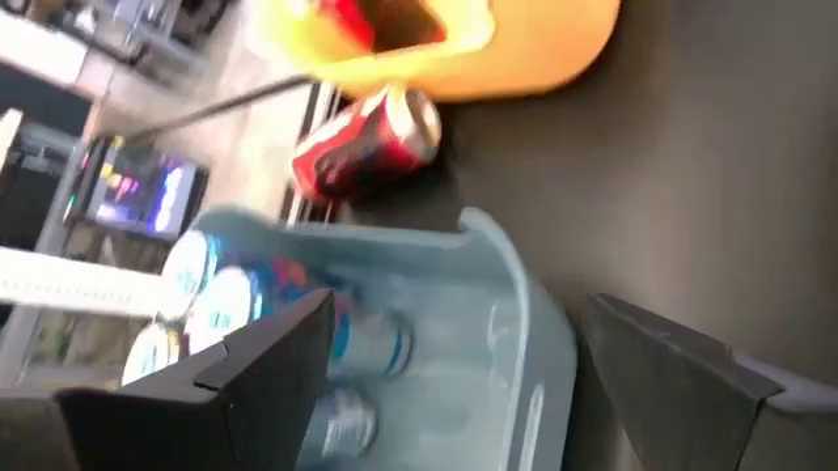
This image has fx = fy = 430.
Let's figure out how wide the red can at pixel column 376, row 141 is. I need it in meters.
The red can at pixel column 376, row 141: about 0.062 meters.

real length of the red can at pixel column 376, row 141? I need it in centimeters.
Probably 12.8 centimeters.

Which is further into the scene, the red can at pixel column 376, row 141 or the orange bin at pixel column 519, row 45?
I'd go with the red can.

